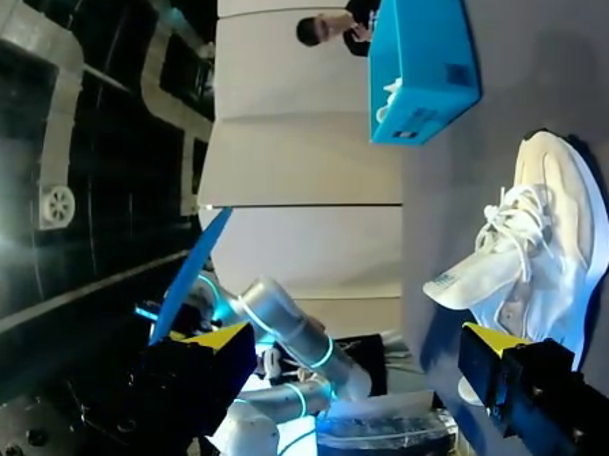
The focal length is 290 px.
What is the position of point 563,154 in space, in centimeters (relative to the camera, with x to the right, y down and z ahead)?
(22.0, -6.6, 16.5)

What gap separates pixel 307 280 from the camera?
204.3 centimetres

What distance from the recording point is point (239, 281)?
6.891 ft

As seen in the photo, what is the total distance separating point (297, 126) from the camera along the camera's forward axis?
1.86 m

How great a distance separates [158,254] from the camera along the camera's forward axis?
521.1 cm

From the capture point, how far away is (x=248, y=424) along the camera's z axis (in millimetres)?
451

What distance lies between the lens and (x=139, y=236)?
15.402 ft

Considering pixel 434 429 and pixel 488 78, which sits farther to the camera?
pixel 434 429

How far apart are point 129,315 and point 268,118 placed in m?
4.53

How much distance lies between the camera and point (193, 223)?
19.980ft

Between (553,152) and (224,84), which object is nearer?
(553,152)

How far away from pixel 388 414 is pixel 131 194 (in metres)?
4.96

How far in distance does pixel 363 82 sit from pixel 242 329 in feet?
6.47

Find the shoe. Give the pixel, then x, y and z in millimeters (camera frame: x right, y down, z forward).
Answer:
[537,246], at (187, 16, 175)

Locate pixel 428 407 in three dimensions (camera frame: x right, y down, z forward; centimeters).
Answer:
(102.2, 162.3, 199.6)

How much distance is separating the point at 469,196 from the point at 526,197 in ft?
0.91

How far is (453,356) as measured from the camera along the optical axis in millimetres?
494

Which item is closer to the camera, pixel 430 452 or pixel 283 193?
pixel 283 193
